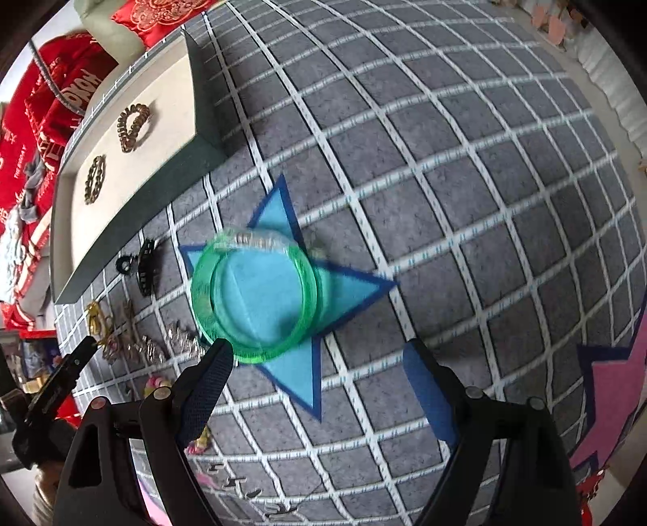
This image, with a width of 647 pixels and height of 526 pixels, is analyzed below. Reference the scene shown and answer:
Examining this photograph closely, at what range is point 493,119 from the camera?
0.348 feet

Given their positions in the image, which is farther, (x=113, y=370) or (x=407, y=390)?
(x=113, y=370)

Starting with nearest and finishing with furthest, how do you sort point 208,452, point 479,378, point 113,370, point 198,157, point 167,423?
point 167,423 < point 479,378 < point 198,157 < point 208,452 < point 113,370

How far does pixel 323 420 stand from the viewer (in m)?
0.129

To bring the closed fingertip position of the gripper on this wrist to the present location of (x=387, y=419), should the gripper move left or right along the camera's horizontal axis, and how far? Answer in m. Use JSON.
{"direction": "right", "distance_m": 0.039}

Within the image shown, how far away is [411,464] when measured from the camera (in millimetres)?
114

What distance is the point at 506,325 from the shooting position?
10.6 centimetres

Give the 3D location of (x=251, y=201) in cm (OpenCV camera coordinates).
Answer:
(-3.9, -4.5, 14.1)

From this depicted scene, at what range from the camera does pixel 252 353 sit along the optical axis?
0.441 ft

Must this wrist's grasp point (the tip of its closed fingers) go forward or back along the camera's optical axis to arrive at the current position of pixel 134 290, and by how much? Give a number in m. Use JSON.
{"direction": "forward", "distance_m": 0.039}

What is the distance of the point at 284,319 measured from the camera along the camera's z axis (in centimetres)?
13.5

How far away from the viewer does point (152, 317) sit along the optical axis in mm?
162

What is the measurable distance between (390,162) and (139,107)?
253mm

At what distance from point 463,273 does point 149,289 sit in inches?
8.23

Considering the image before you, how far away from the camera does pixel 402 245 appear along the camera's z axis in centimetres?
12.2

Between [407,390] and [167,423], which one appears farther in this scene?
[407,390]

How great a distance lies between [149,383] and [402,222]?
0.219m

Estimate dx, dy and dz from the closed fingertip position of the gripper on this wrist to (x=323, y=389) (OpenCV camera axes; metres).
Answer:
(0.003, 0.027, 0.001)

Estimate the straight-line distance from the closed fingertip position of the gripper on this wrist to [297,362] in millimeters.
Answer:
17

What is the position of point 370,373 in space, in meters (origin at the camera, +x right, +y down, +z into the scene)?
(0.029, 0.052, 0.124)

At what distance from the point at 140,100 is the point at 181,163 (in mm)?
195

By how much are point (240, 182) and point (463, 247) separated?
135 mm

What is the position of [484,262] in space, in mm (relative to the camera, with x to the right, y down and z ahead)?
(89, -7, 110)

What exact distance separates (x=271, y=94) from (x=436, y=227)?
143mm

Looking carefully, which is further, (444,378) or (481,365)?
(481,365)

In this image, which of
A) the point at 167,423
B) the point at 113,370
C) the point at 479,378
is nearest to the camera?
the point at 167,423

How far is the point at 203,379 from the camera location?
0.260ft
